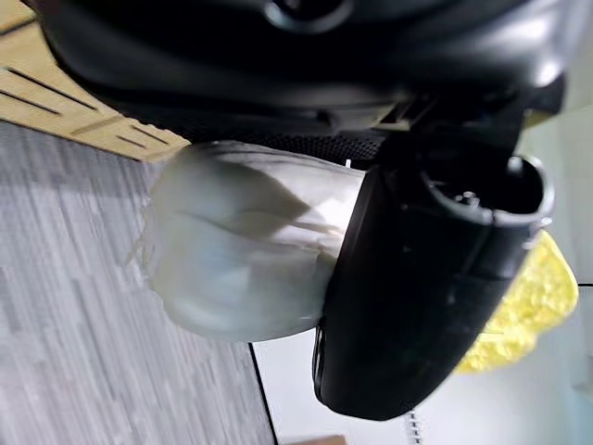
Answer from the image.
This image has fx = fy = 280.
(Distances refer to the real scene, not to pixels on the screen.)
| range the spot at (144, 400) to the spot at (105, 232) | 70 cm |
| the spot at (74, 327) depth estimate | 92 cm |
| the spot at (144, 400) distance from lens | 113 cm |
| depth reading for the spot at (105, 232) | 116 cm |
